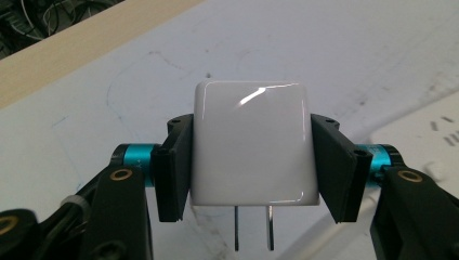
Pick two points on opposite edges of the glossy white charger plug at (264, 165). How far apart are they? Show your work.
True size ≈ 4.8 cm
Endpoints: (193, 165), (314, 165)
Apparent size = 314 - 193 = 121 px
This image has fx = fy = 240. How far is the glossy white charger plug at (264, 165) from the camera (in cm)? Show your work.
Depth = focal length · true size / apparent size = 240 · 4.8 / 121 = 9.5 cm
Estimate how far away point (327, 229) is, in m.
0.172
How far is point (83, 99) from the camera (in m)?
0.223
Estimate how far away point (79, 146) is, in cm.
20.2
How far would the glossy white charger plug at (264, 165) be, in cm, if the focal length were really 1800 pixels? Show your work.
Depth = focal length · true size / apparent size = 1800 · 4.8 / 121 = 71.4 cm
